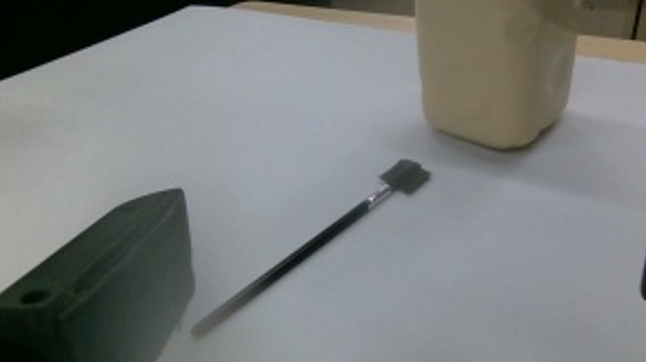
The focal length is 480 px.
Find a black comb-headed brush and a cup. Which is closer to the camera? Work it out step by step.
Black comb-headed brush: at (402, 178), depth ~ 30.0 cm
Cup: at (498, 5), depth ~ 25.5 cm
Depths: 25.5 < 30.0
Closer: cup
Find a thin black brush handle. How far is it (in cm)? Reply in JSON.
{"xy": [236, 303], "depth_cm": 23.5}
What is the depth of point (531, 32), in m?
0.261
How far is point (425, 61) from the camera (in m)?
0.309
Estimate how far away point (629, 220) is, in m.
0.250
